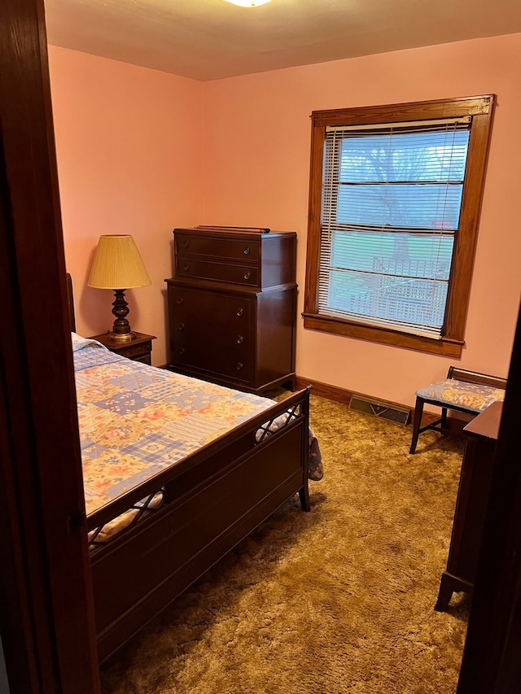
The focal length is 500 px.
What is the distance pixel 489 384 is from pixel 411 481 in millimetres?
871

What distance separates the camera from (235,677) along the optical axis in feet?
5.62

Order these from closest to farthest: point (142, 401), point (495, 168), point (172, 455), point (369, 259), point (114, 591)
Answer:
point (114, 591) < point (172, 455) < point (142, 401) < point (495, 168) < point (369, 259)

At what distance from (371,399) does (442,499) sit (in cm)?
119

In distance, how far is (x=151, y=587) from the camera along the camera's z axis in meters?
1.71

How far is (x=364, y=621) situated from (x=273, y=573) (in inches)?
16.8

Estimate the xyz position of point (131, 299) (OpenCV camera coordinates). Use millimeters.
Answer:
(-1077, -394, 4188)

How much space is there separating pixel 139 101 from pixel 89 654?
12.6 ft

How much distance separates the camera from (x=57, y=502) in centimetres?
92

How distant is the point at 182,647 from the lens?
1.82 meters

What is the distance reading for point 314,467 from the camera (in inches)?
106

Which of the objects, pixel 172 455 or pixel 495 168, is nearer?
pixel 172 455

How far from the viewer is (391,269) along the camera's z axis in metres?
3.62

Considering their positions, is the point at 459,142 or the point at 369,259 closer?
the point at 459,142

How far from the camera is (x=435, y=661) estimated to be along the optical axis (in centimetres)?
179

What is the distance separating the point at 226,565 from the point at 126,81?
345 cm

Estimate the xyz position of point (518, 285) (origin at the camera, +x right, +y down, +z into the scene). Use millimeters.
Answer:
(1592, -382, 3102)

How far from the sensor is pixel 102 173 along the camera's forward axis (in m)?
3.78

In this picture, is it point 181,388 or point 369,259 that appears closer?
point 181,388

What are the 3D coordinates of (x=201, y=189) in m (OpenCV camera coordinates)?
(-0.54, -1.43, 4.56)

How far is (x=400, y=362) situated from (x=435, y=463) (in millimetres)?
840

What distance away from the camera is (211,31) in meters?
2.91

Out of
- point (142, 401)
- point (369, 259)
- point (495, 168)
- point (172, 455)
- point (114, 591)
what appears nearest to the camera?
point (114, 591)
